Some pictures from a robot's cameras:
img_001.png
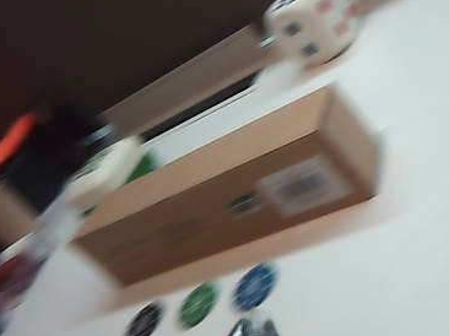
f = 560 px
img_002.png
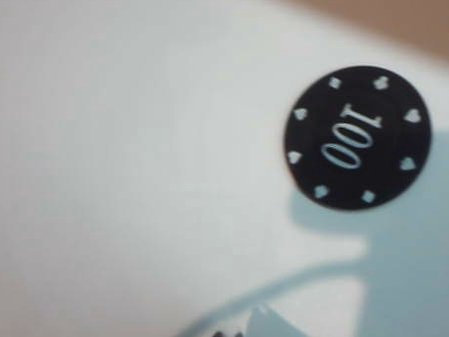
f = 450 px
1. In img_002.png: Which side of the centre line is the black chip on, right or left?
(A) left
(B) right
(B)
